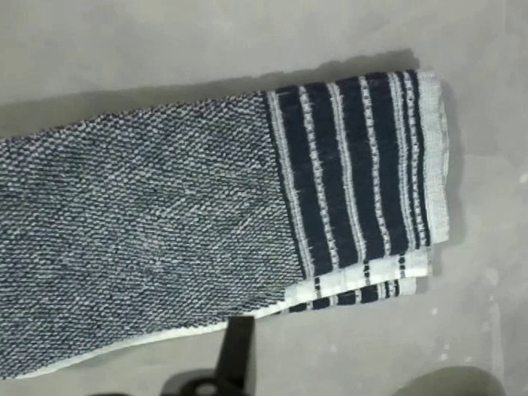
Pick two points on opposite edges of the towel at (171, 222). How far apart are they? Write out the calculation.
Real size ≈ 15.3 cm
Edges: (153, 109), (190, 333)
Size in the image = sqrt((190 - 153)^2 + (333 - 109)^2) = 227 px
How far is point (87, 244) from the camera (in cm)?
33.0
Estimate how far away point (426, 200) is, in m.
0.39
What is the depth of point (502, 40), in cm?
38.3
